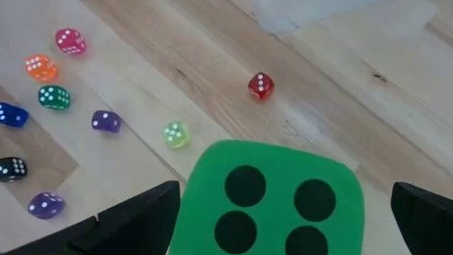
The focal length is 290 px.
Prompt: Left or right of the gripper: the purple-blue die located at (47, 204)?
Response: left

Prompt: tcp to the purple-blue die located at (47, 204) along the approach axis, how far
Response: 2.6 inches

